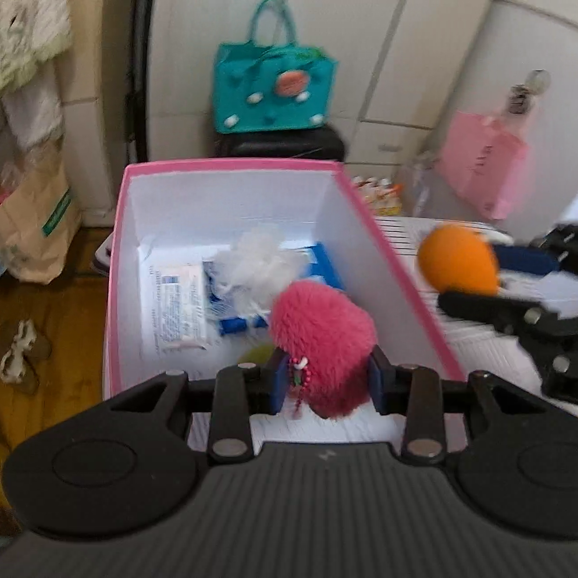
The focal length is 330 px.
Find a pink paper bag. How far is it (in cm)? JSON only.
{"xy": [481, 163], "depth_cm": 93.2}
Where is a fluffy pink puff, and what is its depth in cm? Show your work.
Pixel: (316, 323)
Edge pixels: (300, 280), (357, 406)
Size in the image = √((357 − 300)² + (406 − 280)²) = 138 px
Real size ≈ 6.3 cm
Depth = focal length × real size ÷ size in the image = 330 × 6.3 ÷ 138 = 15.1 cm
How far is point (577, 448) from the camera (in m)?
0.047
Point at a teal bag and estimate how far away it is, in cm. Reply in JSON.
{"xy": [264, 87], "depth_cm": 68.6}
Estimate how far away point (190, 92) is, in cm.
76.9
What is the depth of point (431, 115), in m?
1.150
